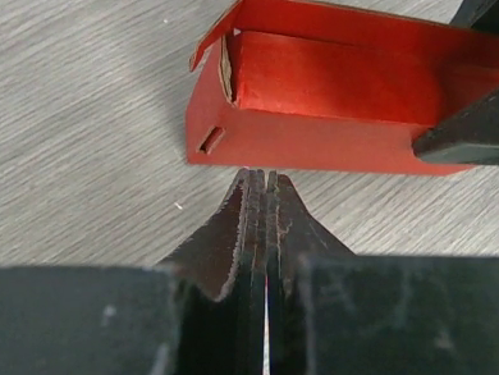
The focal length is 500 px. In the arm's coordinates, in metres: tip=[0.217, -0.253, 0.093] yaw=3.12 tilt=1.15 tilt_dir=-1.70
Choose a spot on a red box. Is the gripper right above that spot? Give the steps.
Red box: pixel (310, 85)
Spot straight below the gripper: (226, 210)
Error right in the image ≈ 0.011 m
Error up in the image ≈ 0.029 m
Image right, in the arm's axes = (cos(yaw), sin(yaw)) = (cos(3.12), sin(3.12)) = (-1.000, 0.022)
Image up, in the arm's axes = (-sin(yaw), cos(yaw)) = (-0.022, -1.000)
Move = error right * image right + error up * image up = 0.011 * (-1.000, 0.022) + 0.029 * (-0.022, -1.000) = (-0.012, -0.029) m
Target = tip + move = (0.217, -0.253) + (-0.012, -0.029) = (0.205, -0.282) m
Length of the move = sqrt((-0.012)^2 + (-0.029)^2) = 0.031 m
Lined up (within 0.02 m)? 0.031 >= 0.02, so no
